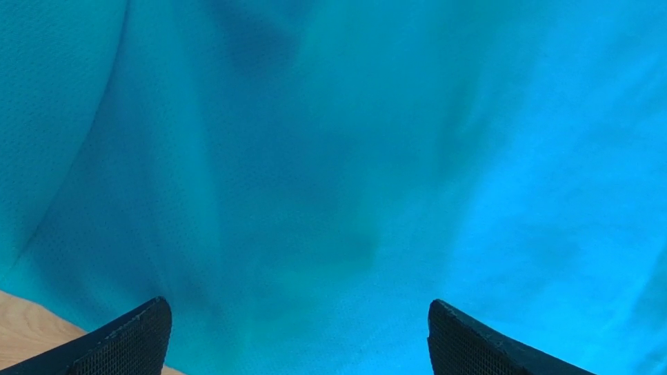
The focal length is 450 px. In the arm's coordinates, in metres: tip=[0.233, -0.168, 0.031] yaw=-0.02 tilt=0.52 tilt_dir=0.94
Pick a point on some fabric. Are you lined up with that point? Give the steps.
Fabric: at (304, 164)
Spot straight below the gripper: (279, 277)
Gap right in the picture ≈ 0.009 m
Gap up in the picture ≈ 0.043 m
Picture right, in the arm's axes = (cos(yaw), sin(yaw)) = (cos(-0.02), sin(-0.02)) = (1.000, -0.020)
Picture up, in the arm's axes = (-sin(yaw), cos(yaw)) = (0.020, 1.000)
Move = gap right × picture right + gap up × picture up = 0.009 × (1.000, -0.020) + 0.043 × (0.020, 1.000) = (0.010, 0.043) m
Target = tip + move = (0.233, -0.168) + (0.010, 0.043) = (0.243, -0.125) m
Distance to move = √(0.010² + 0.043²) = 0.044 m
Lined up (within 0.02 m)? 0.044 ≥ 0.02, so no
